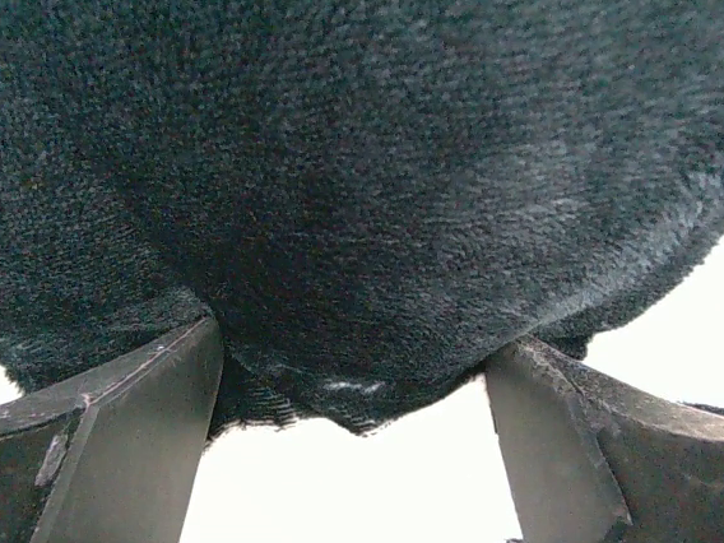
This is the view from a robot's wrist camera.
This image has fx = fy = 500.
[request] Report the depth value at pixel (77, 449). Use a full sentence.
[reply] The picture puts pixel (77, 449) at a depth of 7.4 cm.
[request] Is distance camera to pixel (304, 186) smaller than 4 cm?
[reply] no
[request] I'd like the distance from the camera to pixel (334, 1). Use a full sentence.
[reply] Relative to the camera, pixel (334, 1) sits at a depth of 6.9 cm.
